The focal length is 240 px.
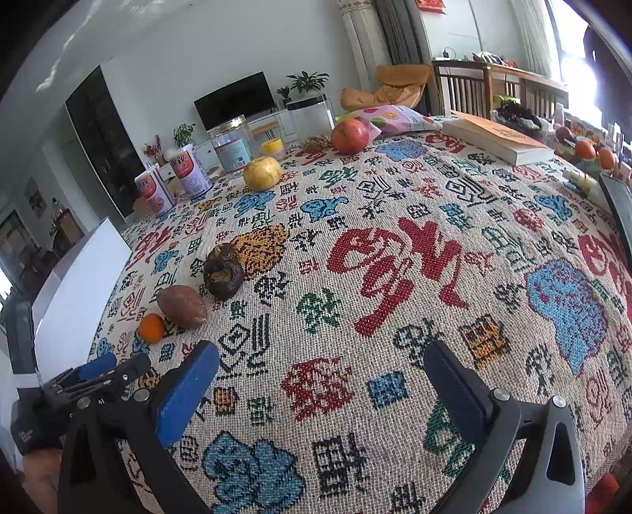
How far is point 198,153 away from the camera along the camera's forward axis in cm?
234.8

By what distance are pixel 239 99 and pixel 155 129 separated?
113.5cm

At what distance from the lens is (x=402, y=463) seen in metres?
0.098

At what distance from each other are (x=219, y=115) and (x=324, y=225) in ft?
9.396

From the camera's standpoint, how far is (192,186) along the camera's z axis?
457mm

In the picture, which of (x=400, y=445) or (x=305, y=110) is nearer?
(x=400, y=445)

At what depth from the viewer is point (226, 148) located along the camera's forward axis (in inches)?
17.00

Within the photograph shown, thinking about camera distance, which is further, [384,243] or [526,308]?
[384,243]

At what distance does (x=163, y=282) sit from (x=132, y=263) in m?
0.170

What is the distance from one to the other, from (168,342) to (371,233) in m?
0.236

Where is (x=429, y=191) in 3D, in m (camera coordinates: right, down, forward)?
(0.128, -0.094, 0.252)

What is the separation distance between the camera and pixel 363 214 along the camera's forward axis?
0.253 meters

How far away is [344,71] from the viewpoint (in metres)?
2.076

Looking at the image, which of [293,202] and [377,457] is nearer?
[377,457]

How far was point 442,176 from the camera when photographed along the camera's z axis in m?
0.283

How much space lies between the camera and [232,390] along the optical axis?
157 mm

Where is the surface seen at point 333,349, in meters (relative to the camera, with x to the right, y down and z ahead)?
(0.010, 0.054, 0.163)

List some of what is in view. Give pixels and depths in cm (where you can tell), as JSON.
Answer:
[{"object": "dark fruits", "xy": [222, 273], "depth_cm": 22.1}, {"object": "sweet potato", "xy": [181, 306], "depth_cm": 19.0}, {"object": "snack bag", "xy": [395, 117], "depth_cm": 40.3}, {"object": "apple", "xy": [350, 135], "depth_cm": 36.5}, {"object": "pear", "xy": [262, 173], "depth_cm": 35.3}, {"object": "phone", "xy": [617, 205]}]
